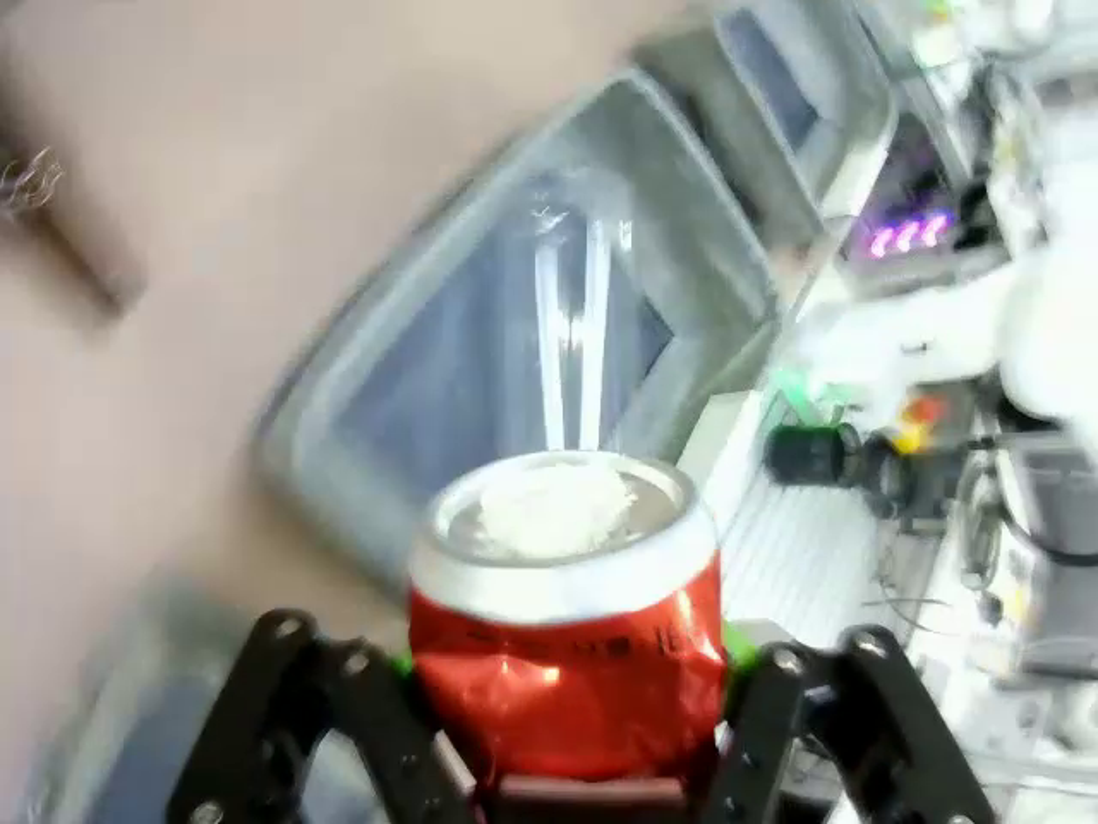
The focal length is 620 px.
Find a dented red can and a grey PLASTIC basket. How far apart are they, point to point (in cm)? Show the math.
Dented red can: at (567, 668), depth ~ 9.1 cm
Grey PLASTIC basket: at (695, 261), depth ~ 42.7 cm
Offset across the image ~ 18.3 cm
Depth offset = 42.7 - 9.1 = 33.6 cm
Total distance = sqrt(offset across the image**2 + depth offset**2) = sqrt(18.3**2 + 33.6**2) = 38.3 cm
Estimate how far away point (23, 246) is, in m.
0.238
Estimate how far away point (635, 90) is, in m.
0.330
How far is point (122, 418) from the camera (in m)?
0.272
